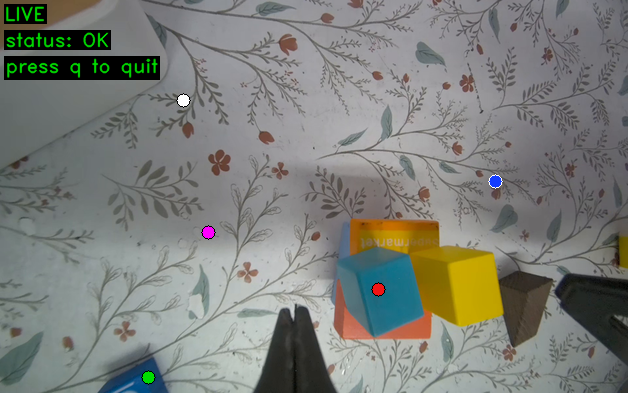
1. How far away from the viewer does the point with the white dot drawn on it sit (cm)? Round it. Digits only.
16
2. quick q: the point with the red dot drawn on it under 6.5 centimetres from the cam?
No.
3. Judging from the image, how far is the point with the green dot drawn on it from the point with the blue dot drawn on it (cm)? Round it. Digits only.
32
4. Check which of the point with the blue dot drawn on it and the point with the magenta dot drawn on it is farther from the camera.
point with the blue dot drawn on it
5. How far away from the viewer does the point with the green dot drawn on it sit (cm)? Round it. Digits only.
14
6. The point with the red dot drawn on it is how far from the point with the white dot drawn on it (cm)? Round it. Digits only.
17
